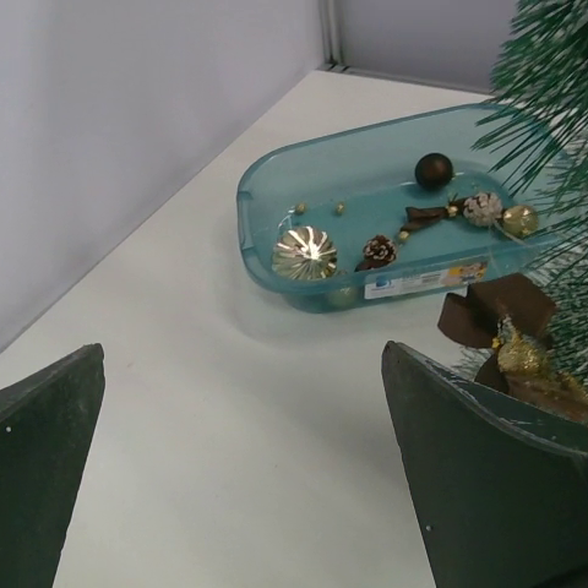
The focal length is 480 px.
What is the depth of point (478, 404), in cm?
9.4
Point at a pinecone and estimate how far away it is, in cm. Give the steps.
Position in the image: (379, 250)
Edges: (370, 261), (391, 240)
Apparent size = sqrt((391 - 370)^2 + (261 - 240)^2) = 30 px
Physical size ≈ 3.5 cm
Depth = focal length * physical size / apparent size = 480 * 3.5 / 30 = 56.0 cm
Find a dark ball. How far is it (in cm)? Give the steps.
Position in the image: (435, 168)
Edges: (415, 172), (452, 172)
Apparent size = 452 - 415 = 37 px
Physical size ≈ 4.5 cm
Depth = focal length * physical size / apparent size = 480 * 4.5 / 37 = 58.4 cm
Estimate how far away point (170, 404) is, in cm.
52.8
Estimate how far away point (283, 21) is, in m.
0.82
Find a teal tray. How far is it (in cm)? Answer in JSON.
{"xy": [359, 168], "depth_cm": 64.6}
